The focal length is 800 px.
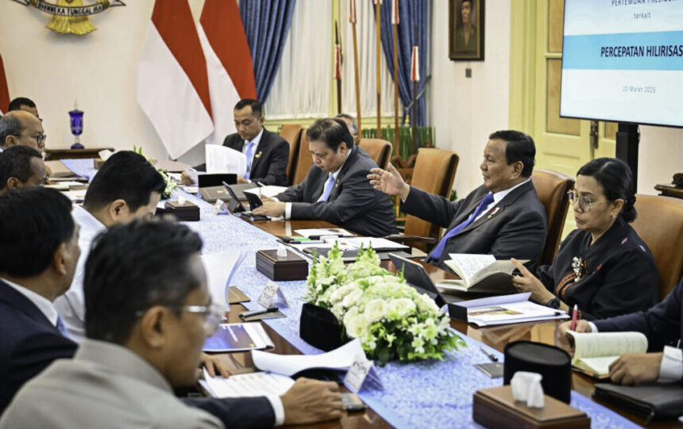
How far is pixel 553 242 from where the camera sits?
3.34 metres

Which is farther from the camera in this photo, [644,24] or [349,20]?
[349,20]

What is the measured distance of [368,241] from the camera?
3473 mm

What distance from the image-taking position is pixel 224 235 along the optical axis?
12.3ft

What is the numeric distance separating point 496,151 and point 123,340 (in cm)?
251

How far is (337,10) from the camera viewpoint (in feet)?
26.6

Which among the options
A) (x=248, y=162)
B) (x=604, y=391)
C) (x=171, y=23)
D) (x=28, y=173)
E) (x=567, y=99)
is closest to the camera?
(x=604, y=391)

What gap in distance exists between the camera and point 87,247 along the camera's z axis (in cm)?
238

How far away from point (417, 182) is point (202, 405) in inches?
121

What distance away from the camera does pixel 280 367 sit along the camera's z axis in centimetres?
193

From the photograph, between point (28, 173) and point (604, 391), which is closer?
point (604, 391)

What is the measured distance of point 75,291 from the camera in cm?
216

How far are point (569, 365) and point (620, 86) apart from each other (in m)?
3.49

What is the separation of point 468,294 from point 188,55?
582 centimetres

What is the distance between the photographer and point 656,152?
521 cm

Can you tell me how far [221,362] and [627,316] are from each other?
1136 mm

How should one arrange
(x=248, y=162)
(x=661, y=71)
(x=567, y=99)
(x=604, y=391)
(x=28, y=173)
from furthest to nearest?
1. (x=248, y=162)
2. (x=567, y=99)
3. (x=661, y=71)
4. (x=28, y=173)
5. (x=604, y=391)

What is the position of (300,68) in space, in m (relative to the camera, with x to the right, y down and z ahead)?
(-0.42, -1.49, 8.11)

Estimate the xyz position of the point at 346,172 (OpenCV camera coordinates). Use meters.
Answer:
(0.03, -0.24, 4.47)

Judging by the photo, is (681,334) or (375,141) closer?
(681,334)

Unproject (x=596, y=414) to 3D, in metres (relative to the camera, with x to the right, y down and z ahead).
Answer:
(0.54, 0.43, 1.69)

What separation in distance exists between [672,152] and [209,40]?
458cm

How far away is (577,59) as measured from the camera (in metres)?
5.20
